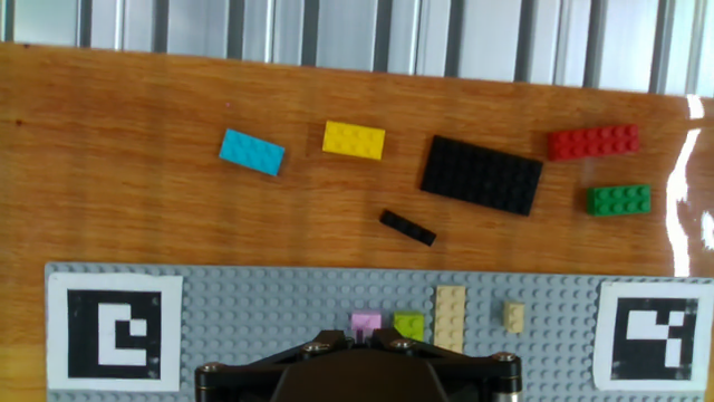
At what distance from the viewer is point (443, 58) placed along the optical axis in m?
0.277

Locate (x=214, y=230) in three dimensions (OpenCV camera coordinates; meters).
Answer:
(-0.082, 0.013, 0.281)

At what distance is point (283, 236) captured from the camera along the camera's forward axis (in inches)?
11.13

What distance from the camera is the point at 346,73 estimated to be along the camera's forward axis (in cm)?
27.5

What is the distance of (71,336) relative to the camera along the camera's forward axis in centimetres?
28.2

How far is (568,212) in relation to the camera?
287mm

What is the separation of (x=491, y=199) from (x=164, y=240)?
18.3 centimetres

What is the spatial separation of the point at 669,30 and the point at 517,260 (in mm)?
153

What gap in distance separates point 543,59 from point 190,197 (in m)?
0.209

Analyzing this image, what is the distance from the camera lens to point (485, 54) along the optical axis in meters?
0.277

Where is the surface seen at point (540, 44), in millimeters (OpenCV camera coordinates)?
(98, -90, 278)

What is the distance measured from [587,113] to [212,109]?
0.678 feet

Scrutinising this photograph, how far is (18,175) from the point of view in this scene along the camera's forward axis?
273 millimetres

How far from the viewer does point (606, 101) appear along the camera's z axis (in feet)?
0.924

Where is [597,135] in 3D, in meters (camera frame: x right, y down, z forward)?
(0.127, -0.039, 0.272)

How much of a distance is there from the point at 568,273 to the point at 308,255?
15.0 cm

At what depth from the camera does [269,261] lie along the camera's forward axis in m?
0.284

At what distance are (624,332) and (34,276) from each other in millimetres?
335
